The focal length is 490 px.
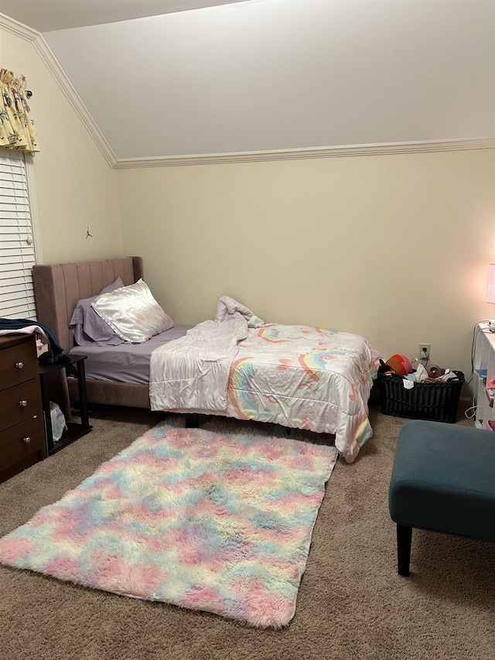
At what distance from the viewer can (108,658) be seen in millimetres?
1508

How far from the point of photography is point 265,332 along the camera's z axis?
369cm

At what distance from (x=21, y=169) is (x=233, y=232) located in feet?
5.29

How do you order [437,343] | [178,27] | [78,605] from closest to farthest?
[78,605] → [178,27] → [437,343]

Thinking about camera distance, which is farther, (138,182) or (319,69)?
(138,182)

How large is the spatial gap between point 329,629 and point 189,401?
66.3 inches

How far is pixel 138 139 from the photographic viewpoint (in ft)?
12.9

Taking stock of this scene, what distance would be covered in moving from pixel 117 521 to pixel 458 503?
139cm

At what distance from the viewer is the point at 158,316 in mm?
3797

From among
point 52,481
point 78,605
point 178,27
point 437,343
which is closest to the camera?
point 78,605

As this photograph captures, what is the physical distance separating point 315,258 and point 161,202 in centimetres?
140

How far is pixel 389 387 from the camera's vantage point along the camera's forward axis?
11.1 ft

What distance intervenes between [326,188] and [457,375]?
1665 mm

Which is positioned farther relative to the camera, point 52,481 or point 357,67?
point 357,67

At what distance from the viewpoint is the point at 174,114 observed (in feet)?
12.0

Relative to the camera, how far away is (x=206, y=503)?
2287 mm

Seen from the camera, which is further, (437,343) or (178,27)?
(437,343)

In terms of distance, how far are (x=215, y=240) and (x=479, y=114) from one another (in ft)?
6.87

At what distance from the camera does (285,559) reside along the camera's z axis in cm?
191

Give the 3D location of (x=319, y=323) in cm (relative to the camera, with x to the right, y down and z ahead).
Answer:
(58, -5, 395)

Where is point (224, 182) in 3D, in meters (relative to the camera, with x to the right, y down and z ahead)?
(-0.18, -1.20, 3.98)

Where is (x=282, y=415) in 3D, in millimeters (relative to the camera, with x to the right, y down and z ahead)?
(208, 508, 2912)

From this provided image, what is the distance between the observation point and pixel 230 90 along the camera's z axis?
341 cm
